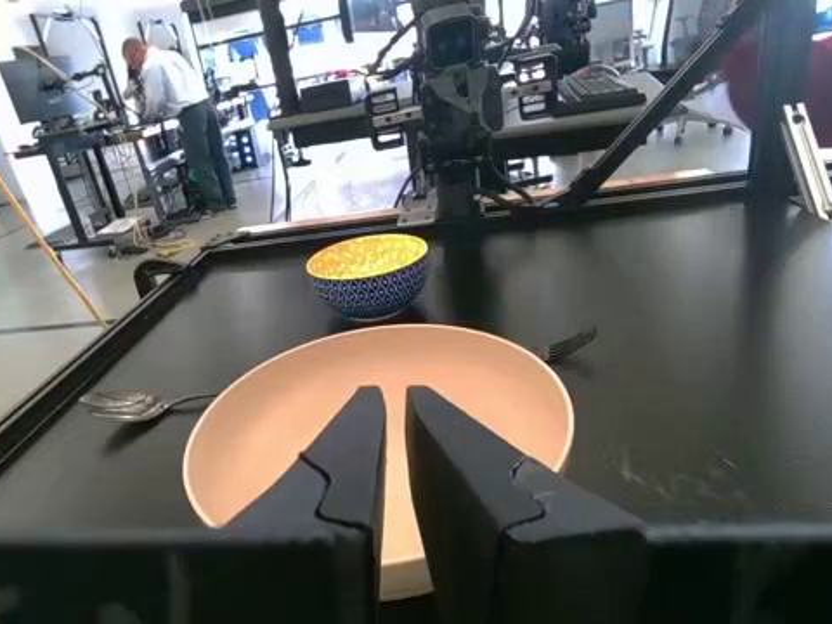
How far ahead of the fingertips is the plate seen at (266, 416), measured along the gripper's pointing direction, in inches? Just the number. 9.0
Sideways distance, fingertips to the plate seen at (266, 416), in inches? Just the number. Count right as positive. -2.5
